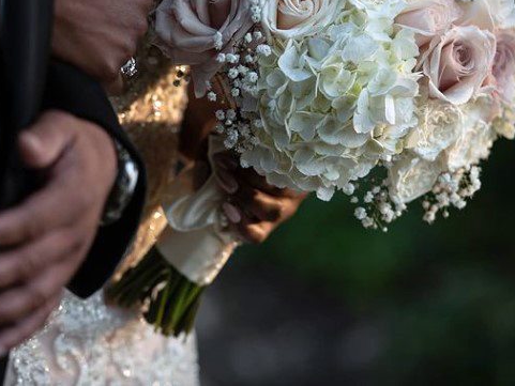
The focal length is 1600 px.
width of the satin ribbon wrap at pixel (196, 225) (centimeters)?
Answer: roughly 5.9 centimeters
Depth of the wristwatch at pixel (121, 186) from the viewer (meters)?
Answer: roughly 1.027 meters
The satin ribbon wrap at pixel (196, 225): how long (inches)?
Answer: roughly 5.0 inches
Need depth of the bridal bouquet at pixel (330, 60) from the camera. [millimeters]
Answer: roughly 1132 millimeters
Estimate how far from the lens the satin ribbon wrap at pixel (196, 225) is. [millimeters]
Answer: roughly 1358 millimeters
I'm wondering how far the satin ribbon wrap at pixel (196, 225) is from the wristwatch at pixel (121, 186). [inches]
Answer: roughly 13.3 inches
